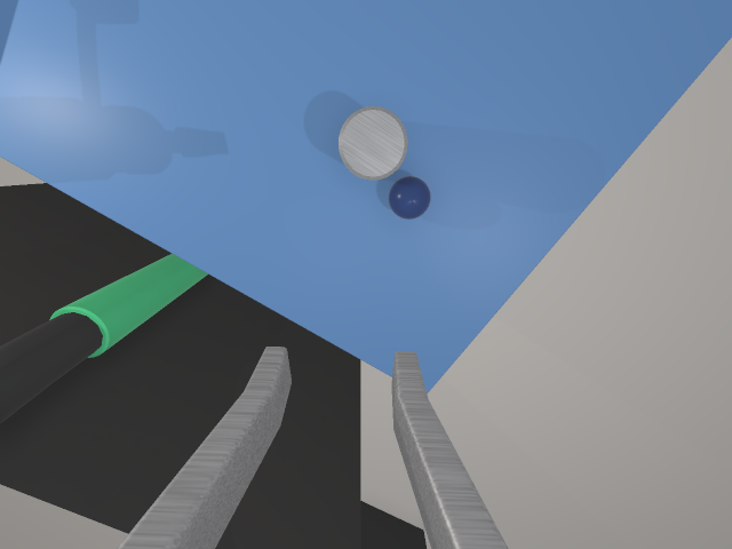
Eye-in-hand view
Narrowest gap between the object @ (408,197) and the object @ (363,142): 17 mm
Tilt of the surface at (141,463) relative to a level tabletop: 90°
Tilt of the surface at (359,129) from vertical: 90°
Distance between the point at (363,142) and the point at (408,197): 101 mm
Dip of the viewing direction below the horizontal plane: 71°
